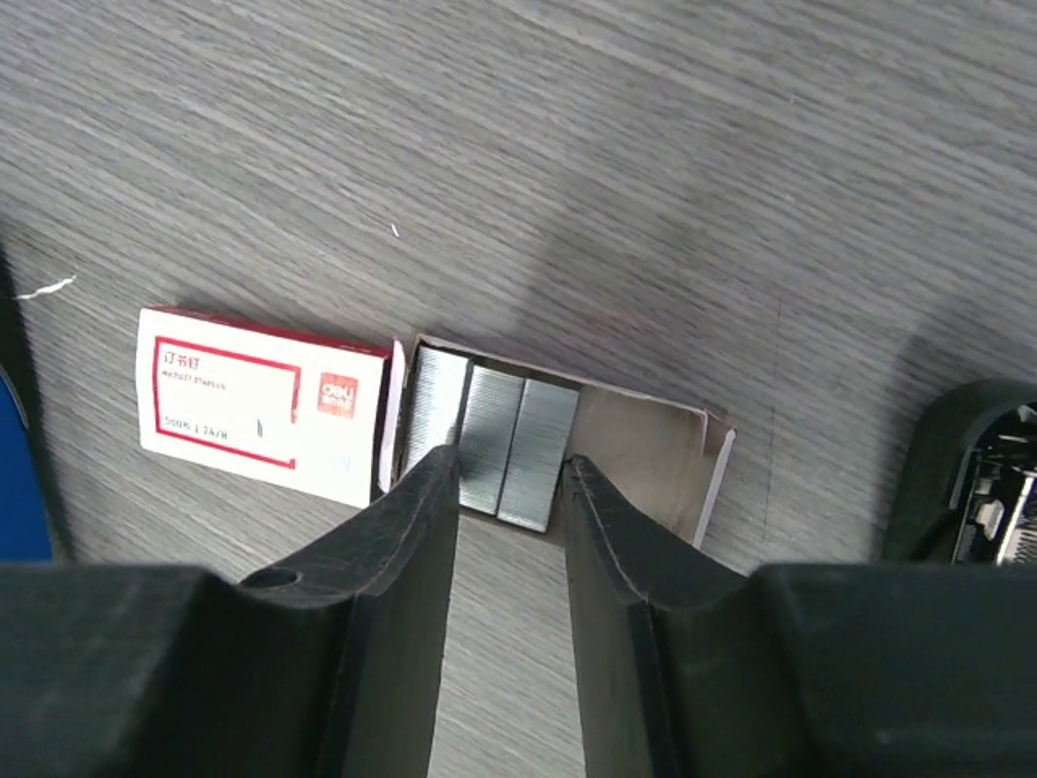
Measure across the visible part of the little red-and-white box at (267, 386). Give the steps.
Actual size ≈ 3.9 cm
Edge pixels: (253, 477), (276, 328)
Apparent size = √((276 - 253)² + (477 - 328)²) = 151 px
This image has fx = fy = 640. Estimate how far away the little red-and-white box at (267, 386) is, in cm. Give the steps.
Depth = focal length × actual size / apparent size = 640 × 3.9 / 151 = 16.5 cm
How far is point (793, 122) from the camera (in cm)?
12.2
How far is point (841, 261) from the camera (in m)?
0.126
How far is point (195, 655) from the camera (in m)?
0.034
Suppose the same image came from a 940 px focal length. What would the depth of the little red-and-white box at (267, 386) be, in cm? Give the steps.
Depth = focal length × actual size / apparent size = 940 × 3.9 / 151 = 24.3 cm
